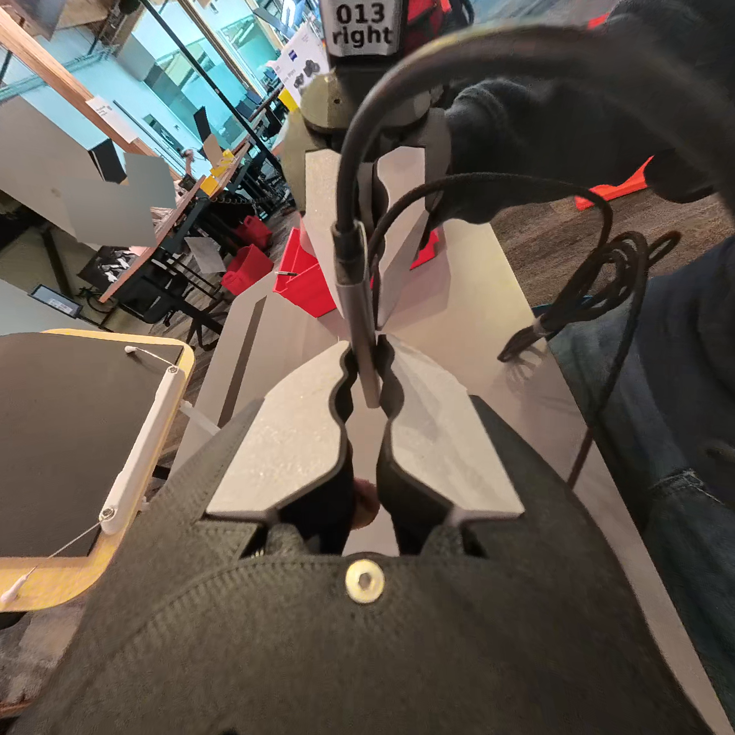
Point (716,490) vs point (295,510): how much deeper into the scene is the first in m?

0.155 m

Point (224,15) vs point (147,493): how much deeper into the scene is the first in m?

2.825 m

Point (254,219) vs point (623,412): how much deeper into the scene is the first in m?

3.109 m

Report the depth value at point (591,403). I need it in m.

0.326 m

How far do you reckon point (147,493) is from point (295,510) in m?

2.693 m

What's the as-the-crow-flies distance from point (623,412) to point (716,490) in m?

0.089 m

Estimate, in the real 3D scene, the distance from point (591,403) to point (224,15). I need it in m.

7.768 m

